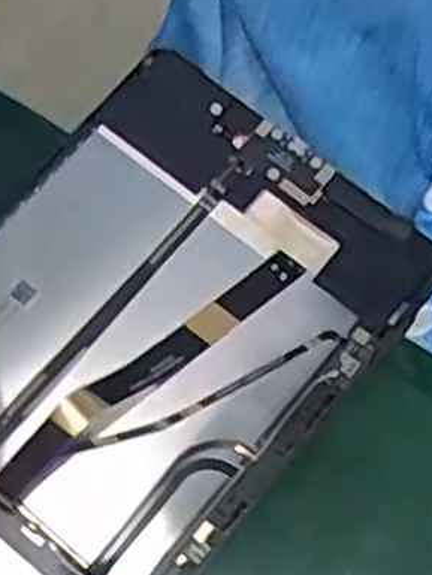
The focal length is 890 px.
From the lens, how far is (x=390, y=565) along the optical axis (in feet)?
1.088

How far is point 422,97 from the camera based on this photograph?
0.339 m

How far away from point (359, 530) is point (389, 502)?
0.016m

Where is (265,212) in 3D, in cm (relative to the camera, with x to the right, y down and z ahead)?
(1.9, -2.9, 35.8)

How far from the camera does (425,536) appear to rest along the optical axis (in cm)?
33.6

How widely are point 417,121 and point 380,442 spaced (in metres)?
0.123

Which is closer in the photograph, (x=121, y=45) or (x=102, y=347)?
(x=102, y=347)

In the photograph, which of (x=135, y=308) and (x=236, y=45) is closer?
(x=135, y=308)

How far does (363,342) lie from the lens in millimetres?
338

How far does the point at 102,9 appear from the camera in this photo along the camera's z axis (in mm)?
996

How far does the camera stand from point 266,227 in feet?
1.170

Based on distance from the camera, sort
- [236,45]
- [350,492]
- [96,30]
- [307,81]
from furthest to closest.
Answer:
1. [96,30]
2. [236,45]
3. [307,81]
4. [350,492]

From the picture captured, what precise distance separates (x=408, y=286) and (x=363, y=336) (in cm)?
2.7

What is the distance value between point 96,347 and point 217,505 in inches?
2.98

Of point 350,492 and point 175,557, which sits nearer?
point 175,557

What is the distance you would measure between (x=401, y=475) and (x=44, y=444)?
0.451 feet

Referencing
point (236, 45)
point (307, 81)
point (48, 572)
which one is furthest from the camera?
point (236, 45)

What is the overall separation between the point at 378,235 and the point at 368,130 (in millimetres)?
46

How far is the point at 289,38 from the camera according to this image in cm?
36.5

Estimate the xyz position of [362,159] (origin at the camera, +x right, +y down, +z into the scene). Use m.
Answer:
(0.061, -0.053, 0.383)

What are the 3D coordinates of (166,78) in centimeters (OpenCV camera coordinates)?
(-2.0, -8.4, 37.3)

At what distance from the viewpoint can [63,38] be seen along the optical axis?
3.189 ft

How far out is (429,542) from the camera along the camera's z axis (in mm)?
335
